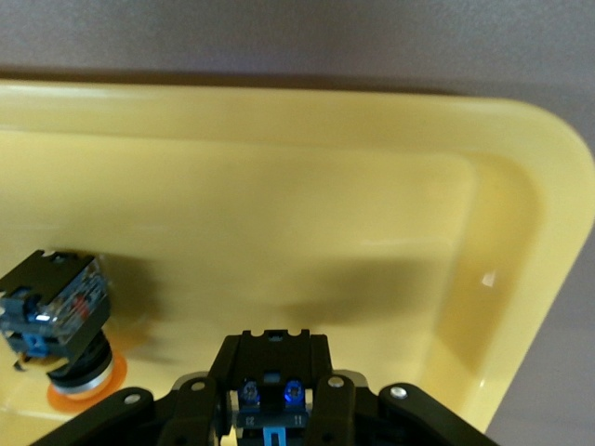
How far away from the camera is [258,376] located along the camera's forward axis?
0.13 m

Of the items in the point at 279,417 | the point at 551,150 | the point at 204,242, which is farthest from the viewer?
the point at 204,242

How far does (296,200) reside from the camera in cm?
14.2

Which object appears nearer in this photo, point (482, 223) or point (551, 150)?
point (551, 150)

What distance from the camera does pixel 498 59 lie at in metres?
0.11

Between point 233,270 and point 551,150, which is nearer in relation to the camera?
point 551,150

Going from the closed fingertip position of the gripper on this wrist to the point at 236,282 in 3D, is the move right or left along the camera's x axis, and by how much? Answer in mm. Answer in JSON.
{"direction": "left", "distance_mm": 19}

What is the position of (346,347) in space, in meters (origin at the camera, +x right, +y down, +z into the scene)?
(0.024, 0.062, 0.182)

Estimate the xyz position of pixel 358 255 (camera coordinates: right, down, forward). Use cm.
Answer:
(2.5, 1.3, 15.1)

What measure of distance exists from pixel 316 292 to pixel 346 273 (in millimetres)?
18

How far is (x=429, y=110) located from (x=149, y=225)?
0.401ft

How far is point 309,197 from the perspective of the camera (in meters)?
0.14

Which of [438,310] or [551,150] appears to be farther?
[438,310]

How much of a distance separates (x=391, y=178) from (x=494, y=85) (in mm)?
43

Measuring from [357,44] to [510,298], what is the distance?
0.10 m

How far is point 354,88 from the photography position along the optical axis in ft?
0.38

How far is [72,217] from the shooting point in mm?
161

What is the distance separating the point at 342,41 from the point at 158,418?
128 millimetres

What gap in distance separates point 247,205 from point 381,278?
0.07m

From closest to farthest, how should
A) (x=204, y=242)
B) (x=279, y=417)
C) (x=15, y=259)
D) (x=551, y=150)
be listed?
1. (x=551, y=150)
2. (x=279, y=417)
3. (x=204, y=242)
4. (x=15, y=259)

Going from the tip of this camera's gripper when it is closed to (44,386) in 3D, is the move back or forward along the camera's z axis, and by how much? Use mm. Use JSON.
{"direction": "forward", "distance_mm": 76}

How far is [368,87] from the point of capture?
116 mm

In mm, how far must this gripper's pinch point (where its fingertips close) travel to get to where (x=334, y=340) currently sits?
32

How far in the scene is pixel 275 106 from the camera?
10.2 cm

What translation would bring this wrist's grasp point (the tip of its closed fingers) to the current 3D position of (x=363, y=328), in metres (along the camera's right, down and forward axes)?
(0.042, -0.010, 0.009)

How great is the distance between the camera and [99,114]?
4.40 inches

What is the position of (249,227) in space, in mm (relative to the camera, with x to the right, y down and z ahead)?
(-21, 1, 151)
